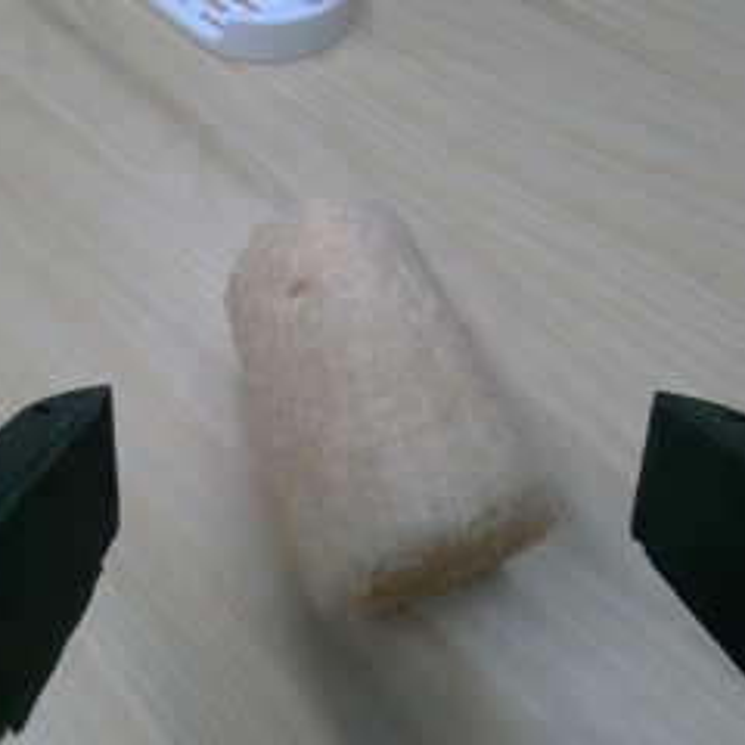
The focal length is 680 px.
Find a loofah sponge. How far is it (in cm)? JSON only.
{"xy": [398, 460], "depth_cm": 11.2}
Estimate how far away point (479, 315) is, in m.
0.190
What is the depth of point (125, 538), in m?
0.154
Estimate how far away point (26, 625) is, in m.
0.069
